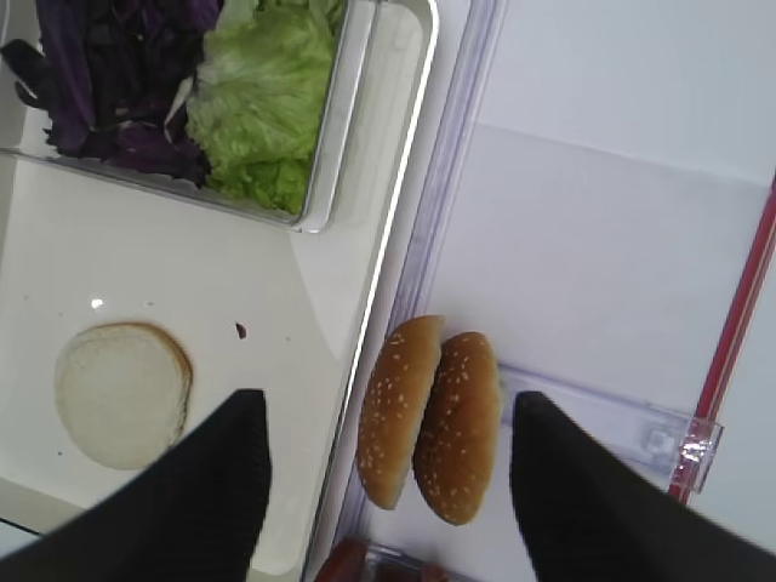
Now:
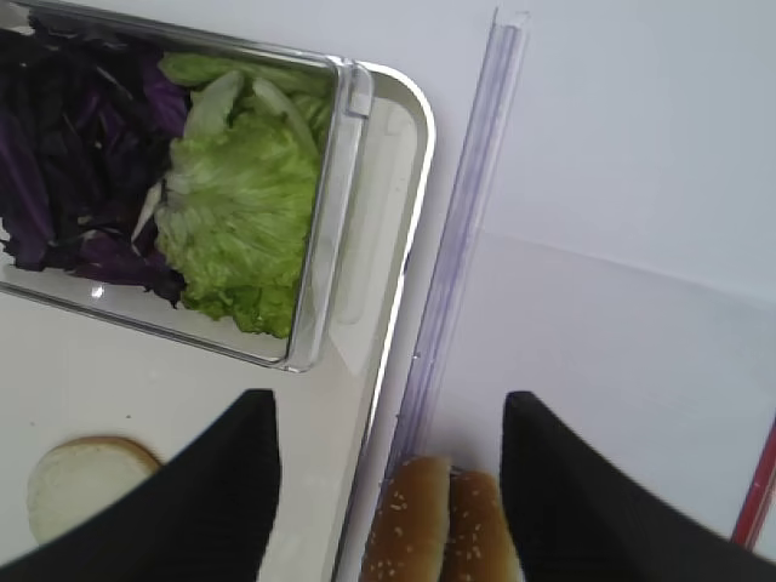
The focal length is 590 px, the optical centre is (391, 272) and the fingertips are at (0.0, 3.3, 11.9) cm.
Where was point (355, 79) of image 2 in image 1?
out of view
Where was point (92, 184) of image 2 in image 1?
[131, 76]
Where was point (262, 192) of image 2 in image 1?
[283, 77]
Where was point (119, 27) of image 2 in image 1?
out of view
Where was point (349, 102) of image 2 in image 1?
out of view
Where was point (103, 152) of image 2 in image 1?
[143, 44]
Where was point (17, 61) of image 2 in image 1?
out of view
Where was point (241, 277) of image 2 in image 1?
[261, 153]
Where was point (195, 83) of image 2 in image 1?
out of view
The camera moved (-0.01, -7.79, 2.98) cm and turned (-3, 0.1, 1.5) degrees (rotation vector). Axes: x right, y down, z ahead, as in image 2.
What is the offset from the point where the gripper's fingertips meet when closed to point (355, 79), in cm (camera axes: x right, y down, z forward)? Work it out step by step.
Same point in image 1: out of view, so can't triangulate
Depth by eye ≈ 23.9 cm
Right of the camera = (x − centre x) × depth / focal length = (355 − 391) × 23.9 / 590 = -1.5 cm
Down from the camera = (y − centre y) × depth / focal length = (79 − 272) × 23.9 / 590 = -7.8 cm
Offset = (right, down, depth) − fingertips = (-1.5, -7.8, 23.9) − (0.0, 3.3, 11.9) = (-1.5, -11.1, 12.0) cm
Between the fingers? no
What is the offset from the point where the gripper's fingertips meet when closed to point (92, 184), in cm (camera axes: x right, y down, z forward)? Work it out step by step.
Same point in image 1: (131, 76)
Lens distortion: small
Without the rotation = (131, 76) rotated by (3, -0.1, -1.5) degrees = (119, 48)
Shift in y = 48 − 184 = -136 px
Pixels from centre = 48 − 272 = -224 px
Depth = (focal length × move down − pixels from centre × move ahead) / shift = (590 × (-7.79) − (-224) × 2.98) / (-136) = (-4596.1 − (-667.52)) / (-136) = -3928.58 / (-136) = 28.9 cm
Right of the camera = (x − centre x) × depth / focal length = (92 − 391) × 28.9 / 590 = -14.6 cm
Down from the camera = (y − centre y) × depth / focal length = (184 − 272) × 28.9 / 590 = -4.3 cm
Offset = (right, down, depth) − fingertips = (-14.6, -4.3, 28.9) − (0.0, 3.3, 11.9) = (-14.6, -7.6, 17.0) cm
Between the fingers? no
